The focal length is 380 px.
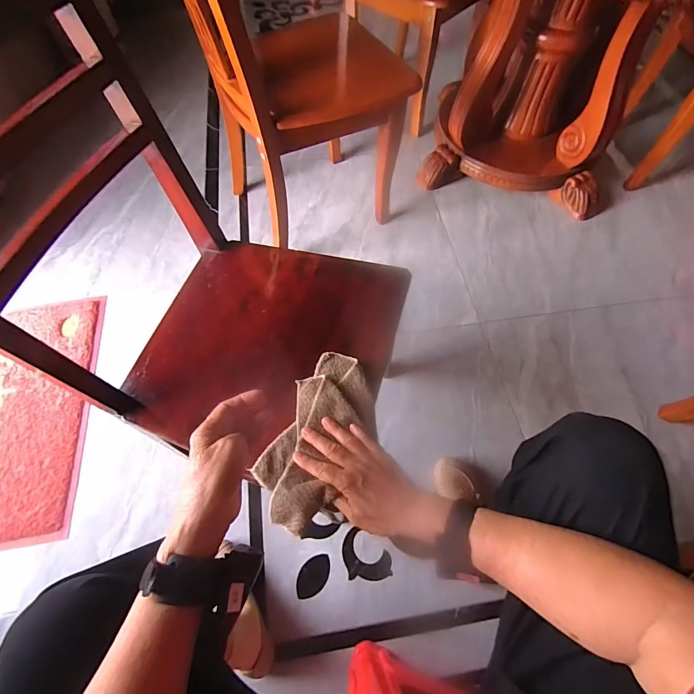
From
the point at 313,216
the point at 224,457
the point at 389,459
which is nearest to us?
the point at 224,457

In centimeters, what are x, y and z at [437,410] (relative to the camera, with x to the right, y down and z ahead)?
(22.7, 16.0, 95.4)

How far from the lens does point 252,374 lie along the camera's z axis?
1.863 ft

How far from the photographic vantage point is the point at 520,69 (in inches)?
43.05

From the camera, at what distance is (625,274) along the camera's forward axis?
114.9 centimetres

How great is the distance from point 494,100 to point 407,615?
1.40 meters

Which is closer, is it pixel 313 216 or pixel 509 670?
pixel 509 670

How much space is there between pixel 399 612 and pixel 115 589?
59.4cm

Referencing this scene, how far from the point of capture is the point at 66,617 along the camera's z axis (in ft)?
1.13

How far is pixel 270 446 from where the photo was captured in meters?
0.51

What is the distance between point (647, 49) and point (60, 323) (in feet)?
6.48

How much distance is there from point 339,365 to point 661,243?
4.002 feet

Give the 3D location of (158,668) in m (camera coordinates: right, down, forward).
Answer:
(-0.148, 0.252, 0.298)

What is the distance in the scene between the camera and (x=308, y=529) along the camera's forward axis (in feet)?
2.66

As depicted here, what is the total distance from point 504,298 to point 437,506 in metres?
0.83

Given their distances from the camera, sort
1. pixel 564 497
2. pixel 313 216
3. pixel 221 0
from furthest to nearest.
pixel 313 216 → pixel 221 0 → pixel 564 497

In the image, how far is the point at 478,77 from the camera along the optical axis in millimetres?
1049

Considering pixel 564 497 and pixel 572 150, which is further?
pixel 572 150

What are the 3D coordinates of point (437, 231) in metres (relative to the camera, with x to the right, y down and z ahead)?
(0.290, -0.367, 1.210)

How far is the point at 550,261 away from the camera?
1.16m

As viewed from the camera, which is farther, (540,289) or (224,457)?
(540,289)

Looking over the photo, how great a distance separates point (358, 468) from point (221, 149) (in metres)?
1.30

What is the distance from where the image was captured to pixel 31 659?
324 millimetres
